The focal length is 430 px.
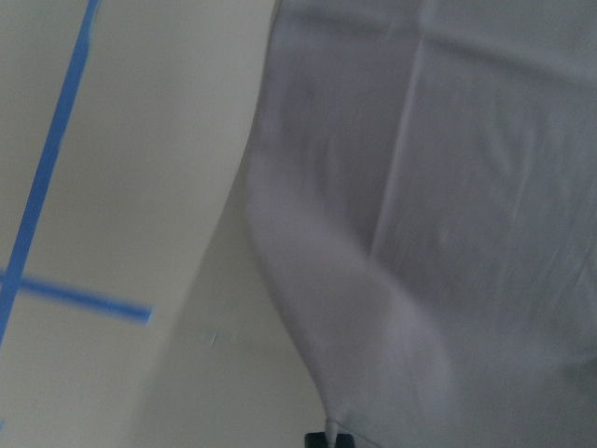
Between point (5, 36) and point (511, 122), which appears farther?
point (511, 122)

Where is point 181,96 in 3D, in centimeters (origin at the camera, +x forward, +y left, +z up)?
(30.2, 8.2, 9.0)

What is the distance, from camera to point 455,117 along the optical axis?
0.328m

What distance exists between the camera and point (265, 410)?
0.312 metres

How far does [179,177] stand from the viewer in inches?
11.93

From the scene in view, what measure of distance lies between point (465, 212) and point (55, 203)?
0.293 metres

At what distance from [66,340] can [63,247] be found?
2.48 inches

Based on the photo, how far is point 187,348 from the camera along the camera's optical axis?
1.000ft

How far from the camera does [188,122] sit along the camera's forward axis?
30.3cm

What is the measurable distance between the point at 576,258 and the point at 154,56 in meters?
0.349

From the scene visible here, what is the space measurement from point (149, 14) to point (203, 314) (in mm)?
211

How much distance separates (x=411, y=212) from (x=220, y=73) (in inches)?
6.74

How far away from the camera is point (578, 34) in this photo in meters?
0.337

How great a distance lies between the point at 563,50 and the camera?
337 millimetres

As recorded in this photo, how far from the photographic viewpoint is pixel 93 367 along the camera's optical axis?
29.7 centimetres

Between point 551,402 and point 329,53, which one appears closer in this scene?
point 329,53

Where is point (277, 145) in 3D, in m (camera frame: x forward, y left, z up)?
(0.312, 0.015, 0.059)

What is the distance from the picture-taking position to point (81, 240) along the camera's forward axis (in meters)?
0.295

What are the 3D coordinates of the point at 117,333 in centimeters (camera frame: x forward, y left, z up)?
(29.9, 12.5, -7.4)

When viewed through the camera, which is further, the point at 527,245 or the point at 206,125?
the point at 527,245

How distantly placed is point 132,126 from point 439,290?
25.2 centimetres
